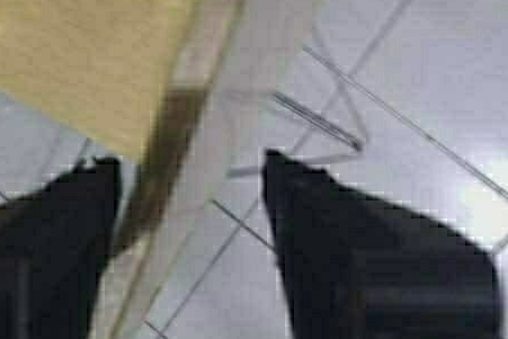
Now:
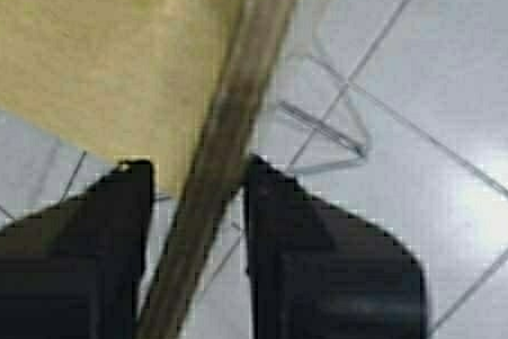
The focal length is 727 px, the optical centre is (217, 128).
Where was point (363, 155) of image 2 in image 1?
[360, 150]
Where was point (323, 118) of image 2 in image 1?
[321, 112]
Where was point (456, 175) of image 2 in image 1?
[456, 174]
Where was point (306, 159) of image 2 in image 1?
[306, 151]
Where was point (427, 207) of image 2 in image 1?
[423, 204]
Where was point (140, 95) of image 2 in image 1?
[144, 85]
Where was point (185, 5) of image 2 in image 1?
out of view
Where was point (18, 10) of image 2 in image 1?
[28, 1]
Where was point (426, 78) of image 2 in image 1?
[424, 77]
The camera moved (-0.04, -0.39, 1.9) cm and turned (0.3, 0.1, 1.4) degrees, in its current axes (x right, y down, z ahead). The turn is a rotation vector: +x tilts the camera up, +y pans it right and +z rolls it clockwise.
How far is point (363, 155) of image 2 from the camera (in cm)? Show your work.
In image 1: (360, 150)
Lens distortion: small
Without the rotation = (360, 150) rotated by (-0.3, -0.1, -1.4) degrees = (359, 150)
Shift in y = 150 - 155 = -5 px, too small to triangulate
Depth ≈ 98.2 cm
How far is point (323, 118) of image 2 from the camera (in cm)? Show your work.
In image 1: (321, 112)
Lens distortion: small
Without the rotation = (321, 112) rotated by (-0.3, -0.1, -1.4) degrees = (319, 113)
Shift in y = 113 - 118 = -5 px, too small to triangulate
Depth ≈ 99.4 cm
